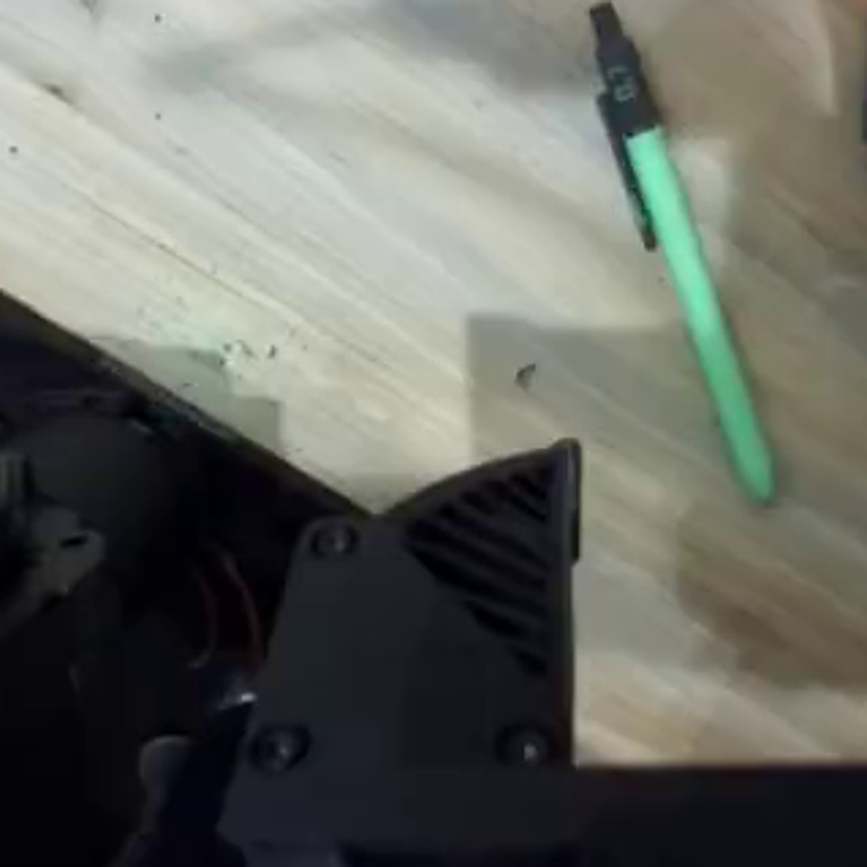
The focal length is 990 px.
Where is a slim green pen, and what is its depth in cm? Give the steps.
Pixel: (691, 294)
Endpoints: (595, 7), (759, 502)
Span in pixels = sqrt((759 - 595)**2 + (502 - 7)**2) = 521 px
Actual span ~ 14.8 cm
Distance from the camera = focal length * actual span / span in pixels = 990 * 14.8 / 521 = 28.1 cm
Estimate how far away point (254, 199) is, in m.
0.281
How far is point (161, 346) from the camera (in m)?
0.295
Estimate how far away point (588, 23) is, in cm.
26.5
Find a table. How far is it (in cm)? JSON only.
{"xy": [210, 172], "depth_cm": 27.9}
